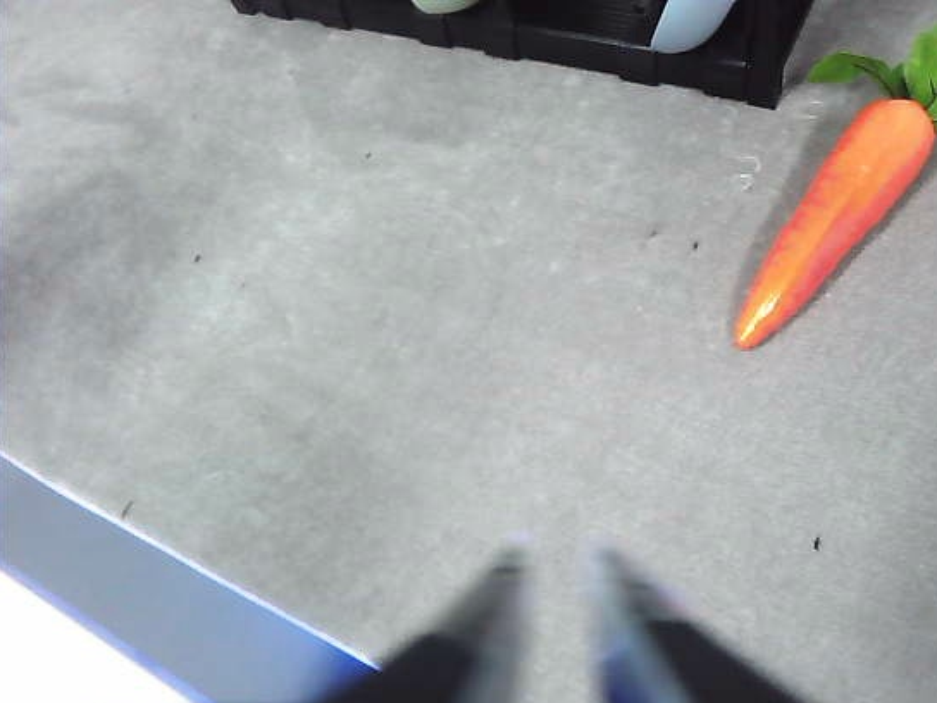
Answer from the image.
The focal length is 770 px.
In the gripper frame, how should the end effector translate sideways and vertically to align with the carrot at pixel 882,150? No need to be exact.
right: 15cm; up: 5cm

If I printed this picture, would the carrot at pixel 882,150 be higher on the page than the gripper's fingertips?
yes

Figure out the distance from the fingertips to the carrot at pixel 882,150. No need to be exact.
31cm

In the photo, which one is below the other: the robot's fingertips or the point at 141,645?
the point at 141,645

